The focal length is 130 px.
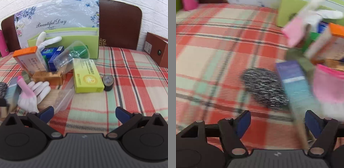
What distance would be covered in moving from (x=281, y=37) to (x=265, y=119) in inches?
7.86

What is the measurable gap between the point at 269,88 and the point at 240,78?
6.7cm

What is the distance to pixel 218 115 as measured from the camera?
176 millimetres

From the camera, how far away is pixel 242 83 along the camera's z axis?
212mm

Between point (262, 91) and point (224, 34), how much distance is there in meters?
0.192

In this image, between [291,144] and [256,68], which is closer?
[291,144]

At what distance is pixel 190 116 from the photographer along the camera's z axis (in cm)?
17.0

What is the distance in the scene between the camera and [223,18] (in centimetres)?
33.3

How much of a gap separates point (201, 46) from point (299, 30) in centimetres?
21.1

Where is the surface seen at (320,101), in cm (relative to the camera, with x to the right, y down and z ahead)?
(8.9, 2.7, 18.2)

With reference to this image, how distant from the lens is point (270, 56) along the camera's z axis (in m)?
0.253

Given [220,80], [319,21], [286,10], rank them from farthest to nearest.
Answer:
[286,10]
[319,21]
[220,80]

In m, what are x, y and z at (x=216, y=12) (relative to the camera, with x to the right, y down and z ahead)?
(-0.143, -0.223, 0.360)

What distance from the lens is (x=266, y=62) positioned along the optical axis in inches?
9.59

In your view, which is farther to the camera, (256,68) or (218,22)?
(218,22)

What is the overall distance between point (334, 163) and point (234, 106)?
0.159m

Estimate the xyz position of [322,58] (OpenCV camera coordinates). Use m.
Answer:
(0.111, -0.045, 0.216)

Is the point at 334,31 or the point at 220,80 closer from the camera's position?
the point at 334,31

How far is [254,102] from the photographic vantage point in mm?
193

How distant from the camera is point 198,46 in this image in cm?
25.7

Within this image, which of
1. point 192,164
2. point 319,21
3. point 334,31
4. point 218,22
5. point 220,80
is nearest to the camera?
point 192,164

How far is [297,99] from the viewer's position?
0.579 ft

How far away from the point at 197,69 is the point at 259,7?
0.311 metres
